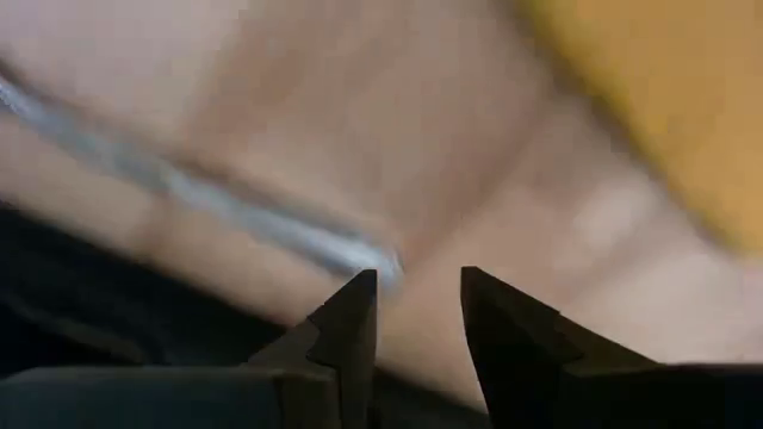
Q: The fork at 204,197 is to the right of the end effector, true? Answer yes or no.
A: no
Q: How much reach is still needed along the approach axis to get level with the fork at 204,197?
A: 0.012 m
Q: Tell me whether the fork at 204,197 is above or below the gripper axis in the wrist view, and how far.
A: 0.022 m up
